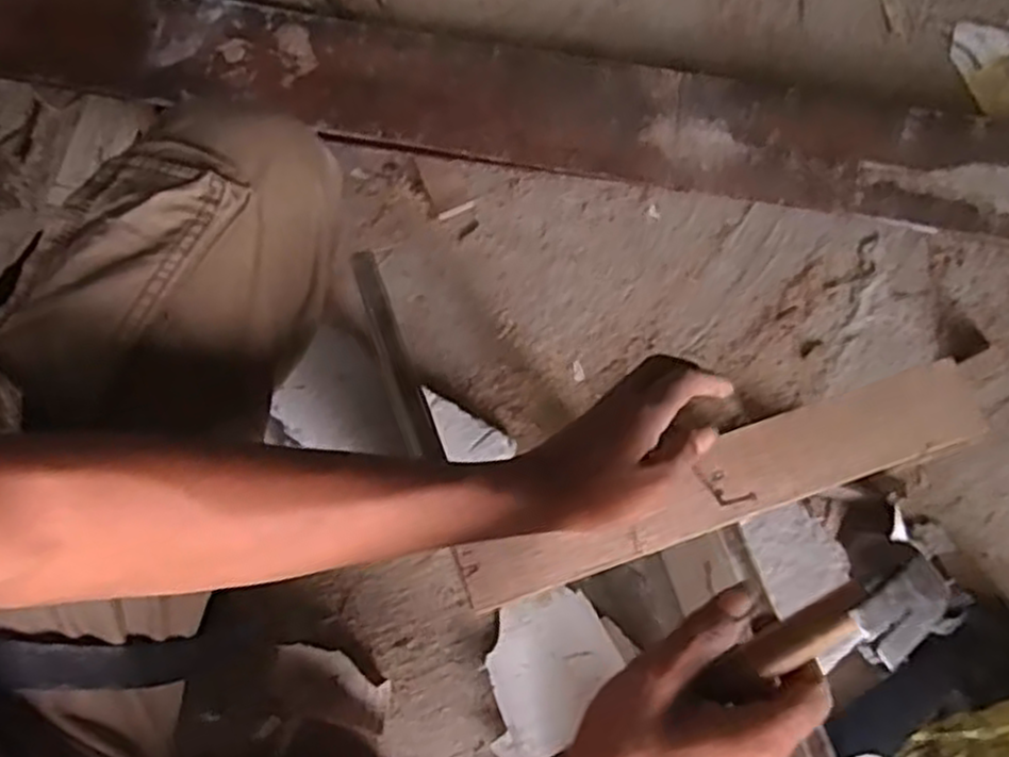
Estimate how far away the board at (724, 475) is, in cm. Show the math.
Edges: (459, 576), (979, 391)
Physical size ≈ 33.7 cm
Size in the image = √((979 - 459)² + (576 - 391)²) = 552 px
Focal length ≈ 820 px
Distance = focal length × physical size / size in the image = 820 × 33.7 / 552 = 50.1 cm
